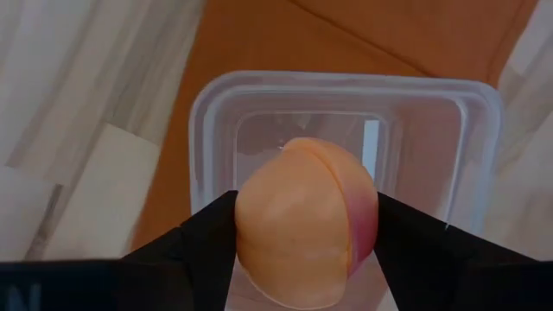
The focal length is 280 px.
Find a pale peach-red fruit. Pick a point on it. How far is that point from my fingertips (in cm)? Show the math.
Where the fingertips would meet: pixel (304, 207), depth ≈ 11.0 cm
Pale peach-red fruit: pixel (304, 221), depth ≈ 7.9 cm
Ahead = object depth − fingertip depth = 7.9 − 11.0 = -3.1 cm
Right of the fingertips ≈ -0.3 cm
Down from the fingertips ≈ -0.1 cm
Total distance = √(ahead² + right² + down²) = √((-3.1)² + (-0.3)² + (-0.1)²) = 3.1 cm
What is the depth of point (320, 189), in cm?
8.1
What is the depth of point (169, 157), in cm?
18.9
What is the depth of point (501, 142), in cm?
24.8
